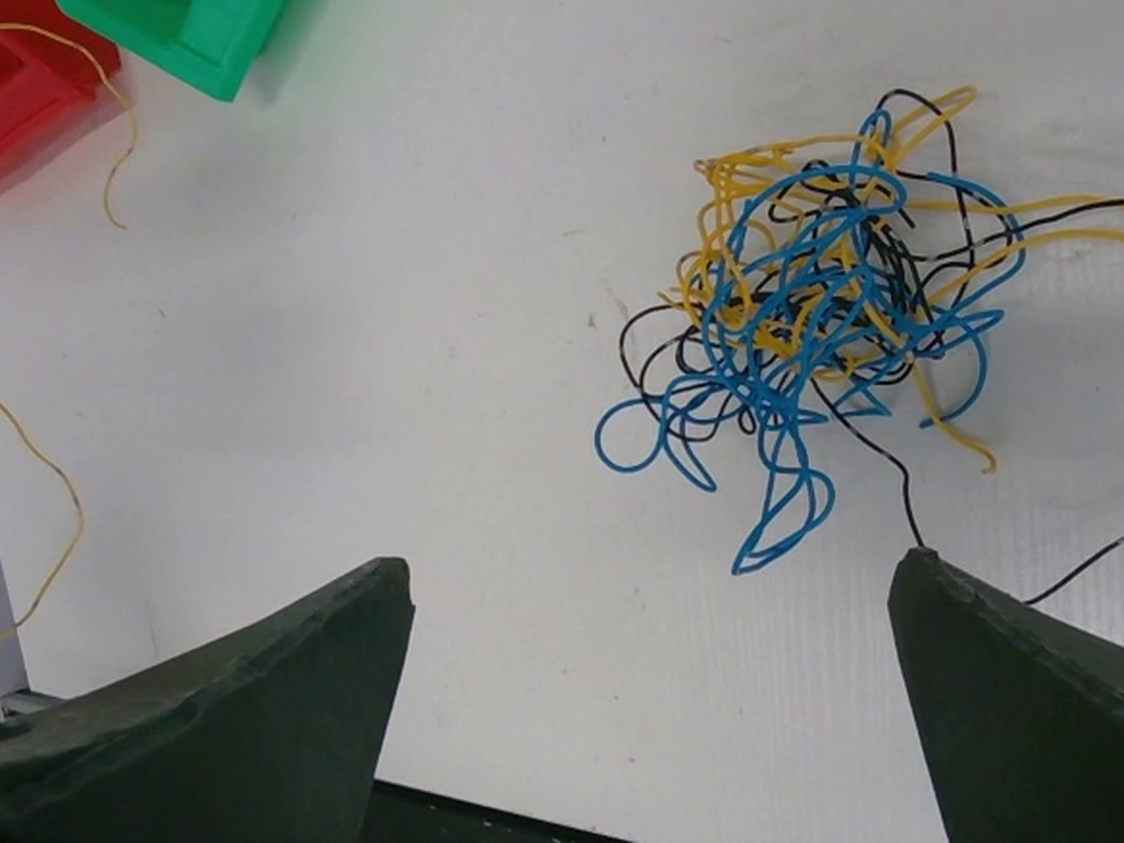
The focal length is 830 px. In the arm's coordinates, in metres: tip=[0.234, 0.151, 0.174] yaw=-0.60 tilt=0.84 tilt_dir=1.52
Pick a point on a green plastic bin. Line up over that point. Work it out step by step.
Green plastic bin: at (199, 37)
Where the gripper would land: (892, 445)
Offset right in the image ≈ -0.296 m
Offset up in the image ≈ 0.166 m
Image right, in the arm's axes = (cos(yaw), sin(yaw)) = (cos(-0.60), sin(-0.60)) = (0.825, -0.565)
Image up, in the arm's axes = (-sin(yaw), cos(yaw)) = (0.565, 0.825)
Move = offset right · image right + offset up · image up = -0.296 · (0.825, -0.565) + 0.166 · (0.565, 0.825) = (-0.150, 0.304) m
Target = tip + move = (0.234, 0.151) + (-0.150, 0.304) = (0.084, 0.455) m
Length of the move = √((-0.150)² + 0.304²) = 0.339 m
Lined up to begin with (within 0.02 m)? 0.339 ≥ 0.02, so no
